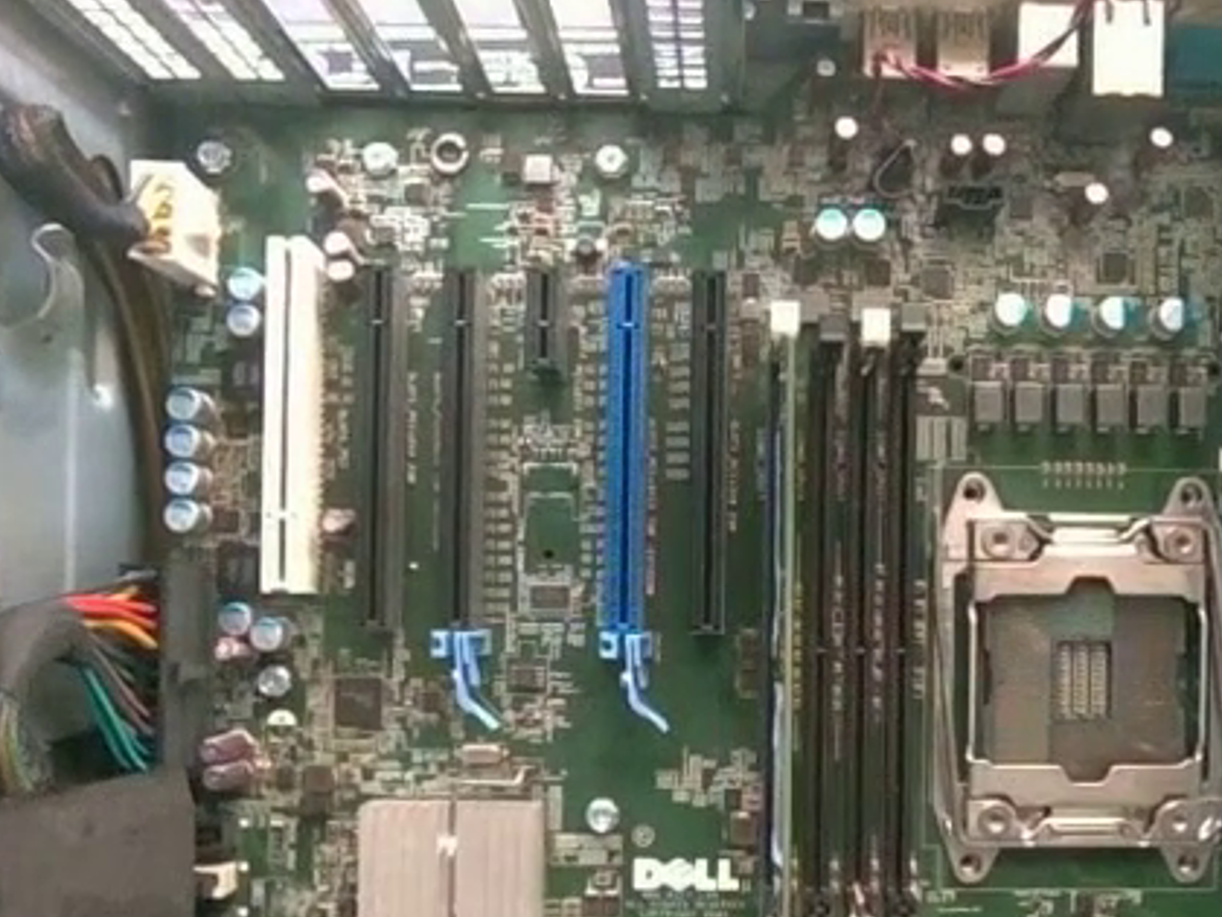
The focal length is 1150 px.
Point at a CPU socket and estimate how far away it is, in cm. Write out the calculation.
Position in the image: (1086, 717)
Edges: (1089, 516), (1089, 848)
Size in pixels = 848 - 516 = 332 px
Physical size ≈ 8.5 cm
Distance from the camera = focal length × physical size / size in pixels = 1150 × 8.5 / 332 = 29.4 cm
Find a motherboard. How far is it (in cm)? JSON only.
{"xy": [737, 537], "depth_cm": 29.5}
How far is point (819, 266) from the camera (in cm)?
29.6
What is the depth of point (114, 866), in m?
0.232
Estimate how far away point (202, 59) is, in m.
0.269
